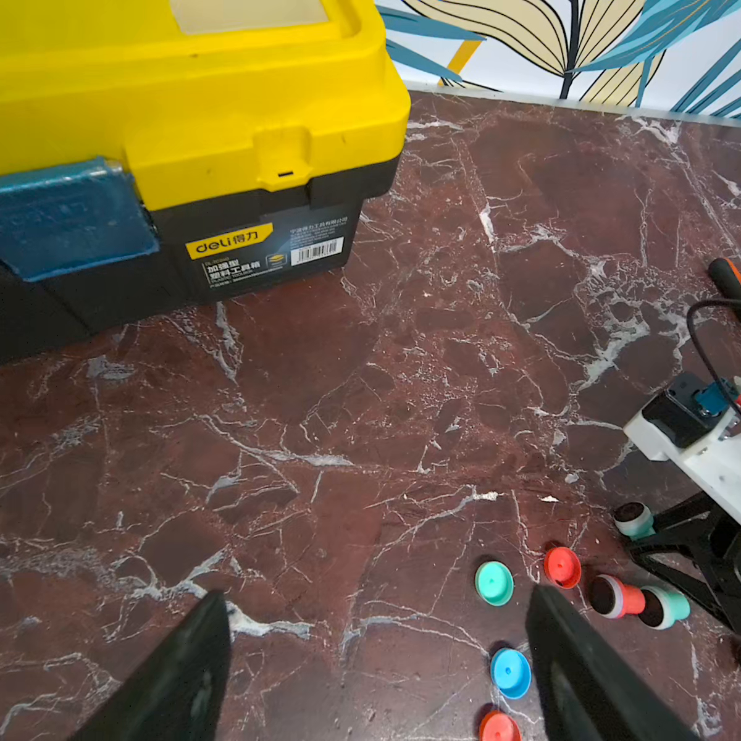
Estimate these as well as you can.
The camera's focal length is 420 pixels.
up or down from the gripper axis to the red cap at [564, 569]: Down.
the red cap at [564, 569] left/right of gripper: Right.
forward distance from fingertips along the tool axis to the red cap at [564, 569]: 6.1 inches.
